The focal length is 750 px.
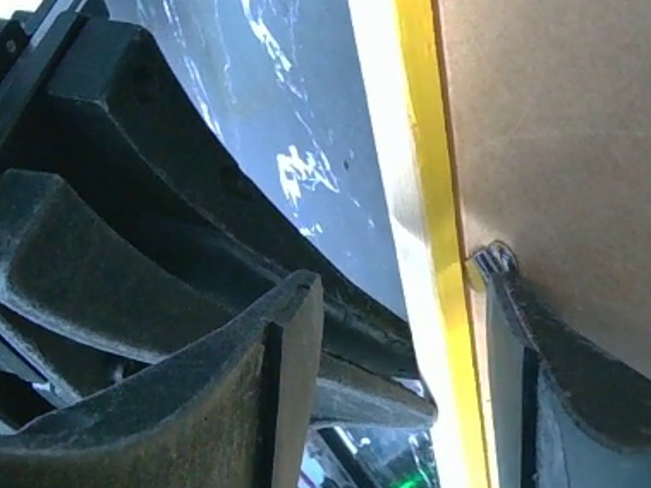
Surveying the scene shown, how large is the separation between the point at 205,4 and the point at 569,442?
249 millimetres

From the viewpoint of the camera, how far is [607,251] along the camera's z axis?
4.64 inches

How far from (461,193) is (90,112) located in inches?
2.83

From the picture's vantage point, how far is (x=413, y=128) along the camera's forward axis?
138 mm

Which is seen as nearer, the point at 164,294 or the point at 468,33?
the point at 468,33

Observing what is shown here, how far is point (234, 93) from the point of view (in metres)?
0.302

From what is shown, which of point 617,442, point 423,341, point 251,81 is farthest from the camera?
point 251,81

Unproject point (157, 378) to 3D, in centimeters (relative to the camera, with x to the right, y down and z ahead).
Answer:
(-2.0, 1.6, 9.5)

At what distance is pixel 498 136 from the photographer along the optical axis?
12.8 cm

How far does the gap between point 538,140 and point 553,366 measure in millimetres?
44

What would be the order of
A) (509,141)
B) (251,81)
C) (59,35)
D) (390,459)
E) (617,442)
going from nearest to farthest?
(617,442) → (509,141) → (59,35) → (251,81) → (390,459)

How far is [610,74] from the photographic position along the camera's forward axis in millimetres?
98

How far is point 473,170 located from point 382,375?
6.9 cm

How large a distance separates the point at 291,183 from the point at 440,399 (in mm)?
126

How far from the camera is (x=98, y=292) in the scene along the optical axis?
14.1cm

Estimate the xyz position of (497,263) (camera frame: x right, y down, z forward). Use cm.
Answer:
(3.4, 0.4, 14.5)

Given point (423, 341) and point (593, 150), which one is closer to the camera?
point (593, 150)

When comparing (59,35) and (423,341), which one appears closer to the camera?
(59,35)

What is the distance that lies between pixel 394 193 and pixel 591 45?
0.212ft

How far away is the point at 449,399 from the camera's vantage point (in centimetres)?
19.0

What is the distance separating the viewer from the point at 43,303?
0.131 meters

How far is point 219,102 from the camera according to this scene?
329 millimetres

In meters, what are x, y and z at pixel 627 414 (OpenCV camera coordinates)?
(0.030, 0.017, 0.072)
